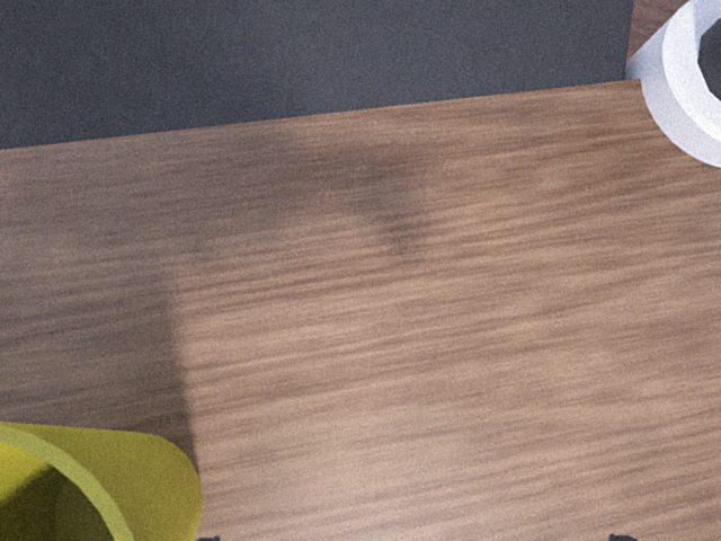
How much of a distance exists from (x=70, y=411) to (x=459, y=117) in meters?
0.21

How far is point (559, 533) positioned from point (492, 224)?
134 mm

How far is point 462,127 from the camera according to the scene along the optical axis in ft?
0.82

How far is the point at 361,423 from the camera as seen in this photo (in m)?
0.21

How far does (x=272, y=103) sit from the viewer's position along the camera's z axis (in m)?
0.24

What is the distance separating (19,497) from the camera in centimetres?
16.9

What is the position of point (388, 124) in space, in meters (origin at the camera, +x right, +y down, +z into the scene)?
(0.013, -0.069, 0.245)

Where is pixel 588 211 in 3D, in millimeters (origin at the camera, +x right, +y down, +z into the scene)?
(108, -28, 246)

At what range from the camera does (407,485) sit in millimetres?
210

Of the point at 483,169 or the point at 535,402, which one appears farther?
the point at 483,169

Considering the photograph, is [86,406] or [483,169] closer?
[86,406]

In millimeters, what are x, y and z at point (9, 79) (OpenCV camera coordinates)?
(-156, -85, 230)

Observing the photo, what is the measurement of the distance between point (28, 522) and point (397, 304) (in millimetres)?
155

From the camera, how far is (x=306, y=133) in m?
0.24

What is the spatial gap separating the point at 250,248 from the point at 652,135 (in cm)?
20.5

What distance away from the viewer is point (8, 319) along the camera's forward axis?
208 millimetres

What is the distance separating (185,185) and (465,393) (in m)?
0.15

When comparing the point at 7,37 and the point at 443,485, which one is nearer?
the point at 443,485

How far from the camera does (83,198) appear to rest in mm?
222

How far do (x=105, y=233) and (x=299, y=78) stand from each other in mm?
112

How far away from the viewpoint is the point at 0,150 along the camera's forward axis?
0.22 meters
